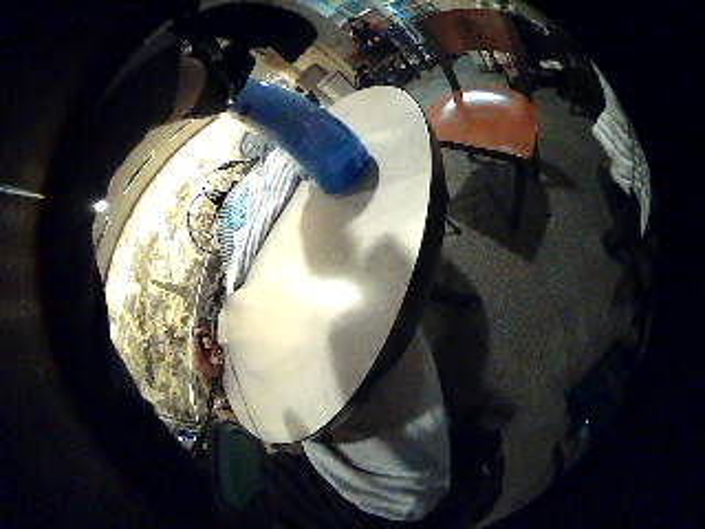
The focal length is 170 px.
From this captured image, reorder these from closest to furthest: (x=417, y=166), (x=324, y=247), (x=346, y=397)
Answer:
(x=346, y=397) → (x=417, y=166) → (x=324, y=247)

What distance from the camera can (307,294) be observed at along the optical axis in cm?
12.2

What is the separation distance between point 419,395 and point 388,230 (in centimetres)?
24.5

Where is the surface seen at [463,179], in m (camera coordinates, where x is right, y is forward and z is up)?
(0.586, 0.772, 0.417)

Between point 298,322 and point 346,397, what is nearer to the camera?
point 346,397

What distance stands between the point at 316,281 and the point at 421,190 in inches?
3.65

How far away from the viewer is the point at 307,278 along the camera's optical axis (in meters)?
0.129

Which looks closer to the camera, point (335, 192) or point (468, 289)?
point (335, 192)

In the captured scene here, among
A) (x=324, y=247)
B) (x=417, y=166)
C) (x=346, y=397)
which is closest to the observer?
(x=346, y=397)

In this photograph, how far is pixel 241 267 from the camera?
0.859ft

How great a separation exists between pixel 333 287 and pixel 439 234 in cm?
7.3

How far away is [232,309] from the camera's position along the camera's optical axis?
0.287 meters

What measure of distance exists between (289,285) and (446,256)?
0.768m

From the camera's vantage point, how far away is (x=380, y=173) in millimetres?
113

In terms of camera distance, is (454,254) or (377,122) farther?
(454,254)

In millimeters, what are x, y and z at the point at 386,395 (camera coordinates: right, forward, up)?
(36, 168, -178)

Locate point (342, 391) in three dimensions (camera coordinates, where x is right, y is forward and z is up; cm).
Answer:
(-0.8, 7.3, -7.3)

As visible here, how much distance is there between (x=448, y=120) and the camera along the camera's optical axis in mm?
381

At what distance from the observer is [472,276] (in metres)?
0.641

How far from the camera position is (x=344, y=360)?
0.260 ft

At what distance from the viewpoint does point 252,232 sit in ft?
0.807

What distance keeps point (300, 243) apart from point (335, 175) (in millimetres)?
73

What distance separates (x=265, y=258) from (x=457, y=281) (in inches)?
29.45
